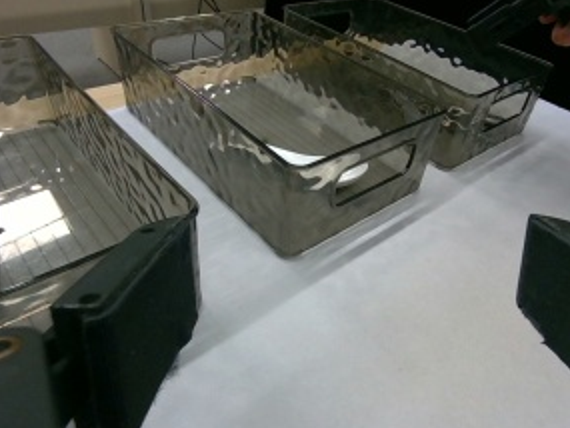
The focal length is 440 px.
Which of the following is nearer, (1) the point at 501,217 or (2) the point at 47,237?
(2) the point at 47,237

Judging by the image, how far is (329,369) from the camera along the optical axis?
0.236m

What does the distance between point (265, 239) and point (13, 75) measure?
24.9cm

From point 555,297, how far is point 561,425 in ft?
0.613

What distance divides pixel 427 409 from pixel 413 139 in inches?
7.00

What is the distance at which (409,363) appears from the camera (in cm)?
24.0

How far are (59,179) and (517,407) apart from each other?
0.343 m

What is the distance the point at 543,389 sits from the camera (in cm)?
22.9

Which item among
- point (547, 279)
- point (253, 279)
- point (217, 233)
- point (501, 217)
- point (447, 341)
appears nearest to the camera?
point (547, 279)

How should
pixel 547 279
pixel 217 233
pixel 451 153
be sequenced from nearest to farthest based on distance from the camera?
pixel 547 279
pixel 217 233
pixel 451 153

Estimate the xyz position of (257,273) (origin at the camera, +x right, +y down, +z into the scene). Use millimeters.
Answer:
(-17, 38, 285)

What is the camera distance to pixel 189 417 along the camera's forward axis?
0.702 feet

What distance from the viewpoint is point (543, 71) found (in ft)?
1.340

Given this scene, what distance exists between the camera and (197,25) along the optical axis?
17.10 inches

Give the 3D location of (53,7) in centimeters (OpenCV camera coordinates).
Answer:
(-60.3, -54.2, 117.8)

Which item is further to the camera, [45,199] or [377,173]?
[377,173]

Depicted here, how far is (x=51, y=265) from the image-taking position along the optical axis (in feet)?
0.916

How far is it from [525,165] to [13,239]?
43.2cm

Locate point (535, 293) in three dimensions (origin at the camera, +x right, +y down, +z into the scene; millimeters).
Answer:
(53, 17, 87)

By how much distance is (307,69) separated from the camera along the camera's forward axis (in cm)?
43.2

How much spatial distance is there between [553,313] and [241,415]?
0.172 meters

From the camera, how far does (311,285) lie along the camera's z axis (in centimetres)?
28.0
